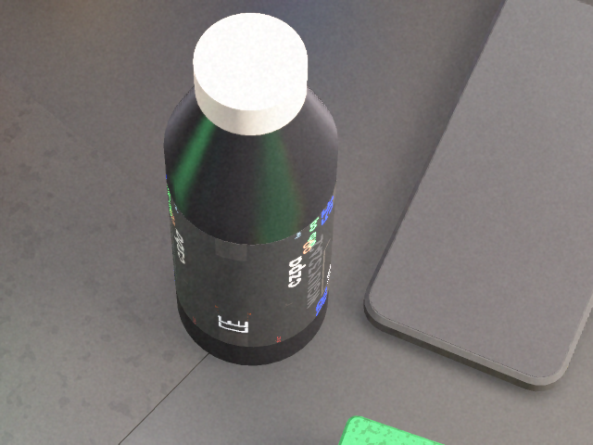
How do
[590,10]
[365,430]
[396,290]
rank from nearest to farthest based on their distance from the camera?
[365,430], [396,290], [590,10]

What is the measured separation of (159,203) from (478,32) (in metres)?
0.129

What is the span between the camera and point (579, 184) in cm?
67.6

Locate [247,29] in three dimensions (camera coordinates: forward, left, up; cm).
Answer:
(54.0, 1.3, 5.1)

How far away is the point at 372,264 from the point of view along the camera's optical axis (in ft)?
2.199

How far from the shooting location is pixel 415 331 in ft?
2.135

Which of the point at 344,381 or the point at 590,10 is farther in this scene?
the point at 590,10

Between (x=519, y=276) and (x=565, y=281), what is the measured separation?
0.049ft

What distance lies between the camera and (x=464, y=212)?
26.39 inches

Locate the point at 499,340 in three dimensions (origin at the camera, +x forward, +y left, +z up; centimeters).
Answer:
(64.9, -6.5, -3.8)

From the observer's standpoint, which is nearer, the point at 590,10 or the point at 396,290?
the point at 396,290

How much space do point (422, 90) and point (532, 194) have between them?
0.057 meters

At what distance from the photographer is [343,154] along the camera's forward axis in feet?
2.261

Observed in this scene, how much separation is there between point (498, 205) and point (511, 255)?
0.019m

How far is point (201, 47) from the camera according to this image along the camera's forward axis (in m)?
0.537

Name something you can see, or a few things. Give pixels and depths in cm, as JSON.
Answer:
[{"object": "bottle", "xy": [251, 194], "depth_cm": 55.7}]

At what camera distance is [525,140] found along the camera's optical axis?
683 millimetres

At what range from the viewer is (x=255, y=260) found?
584 millimetres
